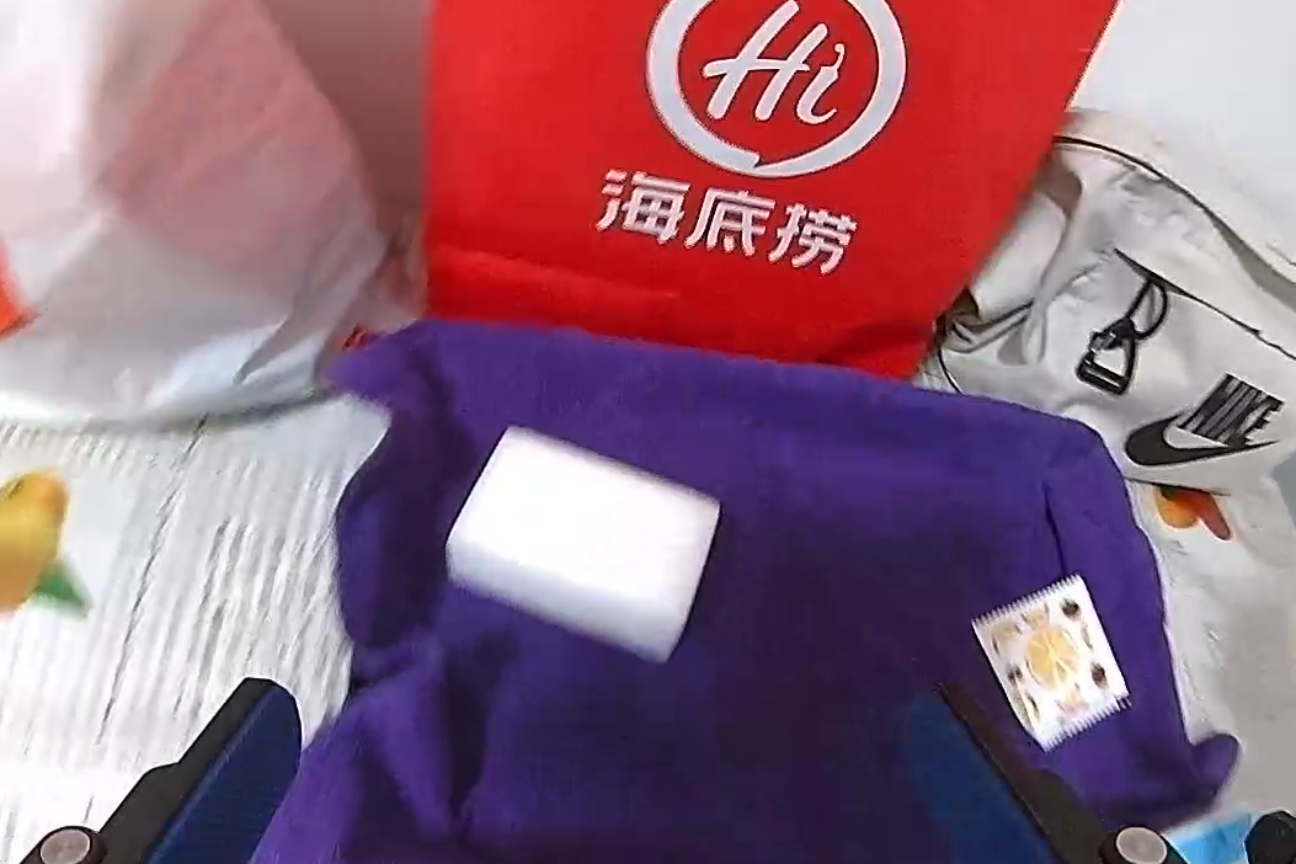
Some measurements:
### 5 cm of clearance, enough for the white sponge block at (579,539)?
no

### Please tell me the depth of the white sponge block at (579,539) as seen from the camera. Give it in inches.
The depth of the white sponge block at (579,539) is 9.4 in.

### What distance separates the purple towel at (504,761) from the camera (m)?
The distance between the lens and the purple towel at (504,761) is 0.224 m.

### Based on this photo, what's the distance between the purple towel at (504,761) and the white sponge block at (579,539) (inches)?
In the real scene, the purple towel at (504,761) and the white sponge block at (579,539) are separated by 2.9 in, point to point.

